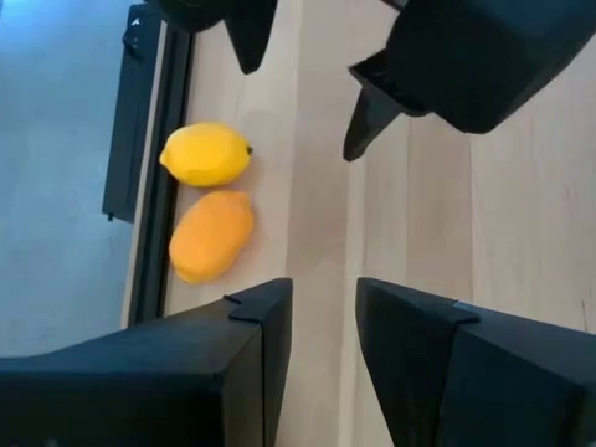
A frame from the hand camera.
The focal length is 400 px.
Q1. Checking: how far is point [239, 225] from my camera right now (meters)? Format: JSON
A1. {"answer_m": 0.302}

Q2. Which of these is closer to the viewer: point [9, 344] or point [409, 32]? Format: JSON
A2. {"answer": "point [409, 32]"}

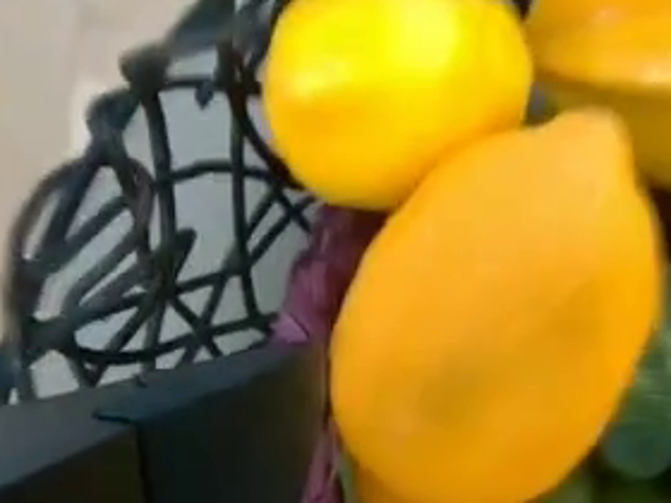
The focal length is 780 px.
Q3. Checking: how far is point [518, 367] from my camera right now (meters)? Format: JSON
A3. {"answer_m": 0.123}

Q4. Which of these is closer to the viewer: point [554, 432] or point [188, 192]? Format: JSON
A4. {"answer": "point [554, 432]"}

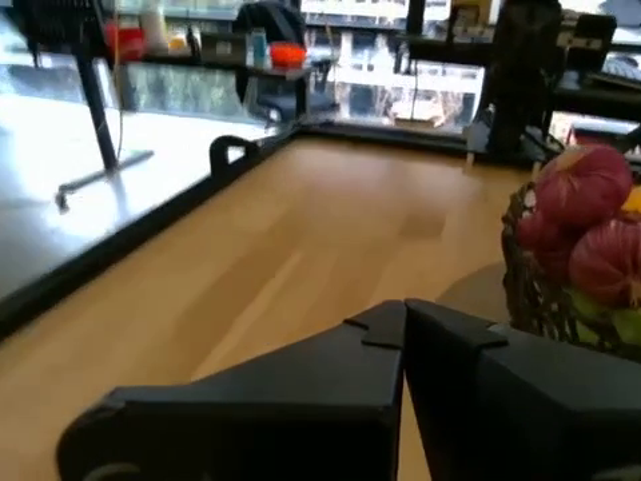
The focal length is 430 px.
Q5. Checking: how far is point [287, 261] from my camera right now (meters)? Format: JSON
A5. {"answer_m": 0.430}

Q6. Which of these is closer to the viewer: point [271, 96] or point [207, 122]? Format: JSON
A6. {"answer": "point [271, 96]"}

